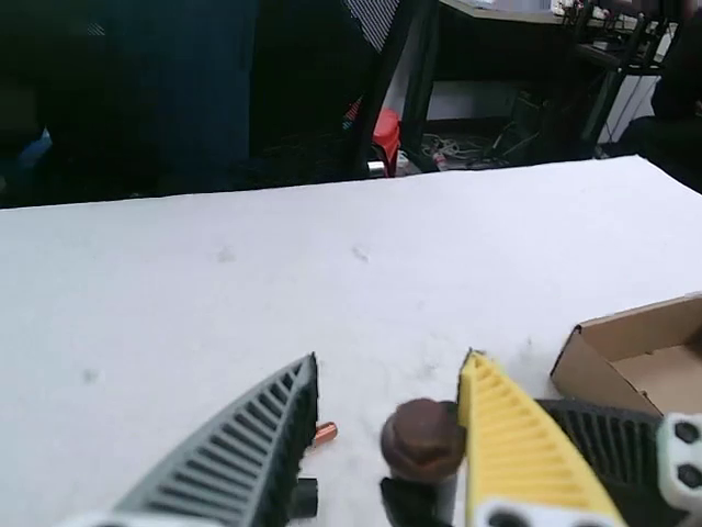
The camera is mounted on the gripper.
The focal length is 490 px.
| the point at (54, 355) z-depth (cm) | 34.8 |
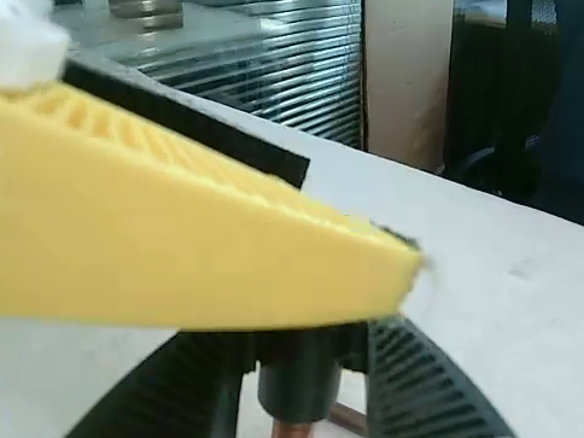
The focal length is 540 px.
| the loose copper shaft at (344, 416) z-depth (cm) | 28.4 |
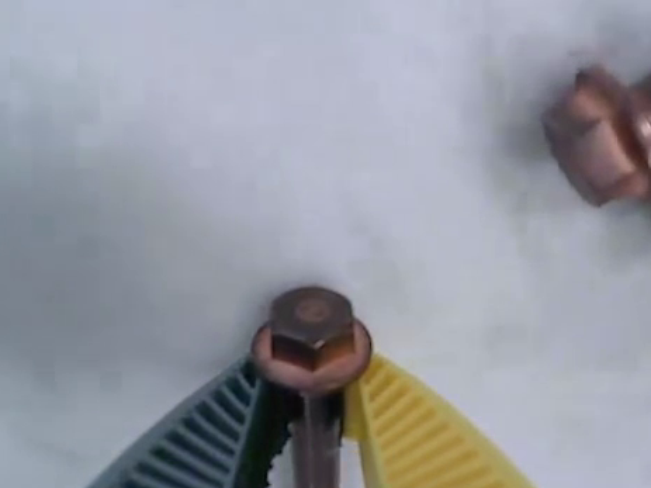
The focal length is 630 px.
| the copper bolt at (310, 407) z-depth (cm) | 11.3 |
